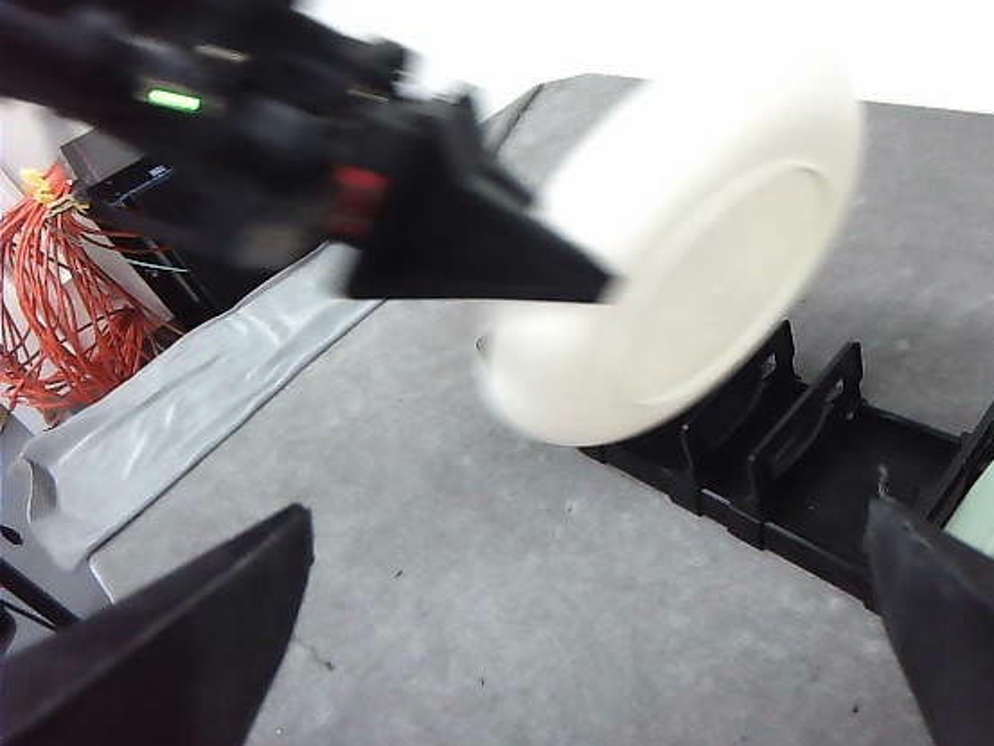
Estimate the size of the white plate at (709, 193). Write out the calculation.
Physical size ~ 17.8 cm
Edges: (535, 435), (802, 56)
Size in the image = sqrt((802 - 535)**2 + (435 - 56)**2) = 464 px
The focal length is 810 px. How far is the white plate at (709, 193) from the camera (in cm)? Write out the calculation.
Depth = focal length * physical size / size in the image = 810 * 17.8 / 464 = 31.1 cm
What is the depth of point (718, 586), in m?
0.468
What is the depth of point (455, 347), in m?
0.726
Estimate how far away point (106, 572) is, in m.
0.639
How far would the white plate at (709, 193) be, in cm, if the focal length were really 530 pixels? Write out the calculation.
Depth = focal length * physical size / size in the image = 530 * 17.8 / 464 = 20.3 cm
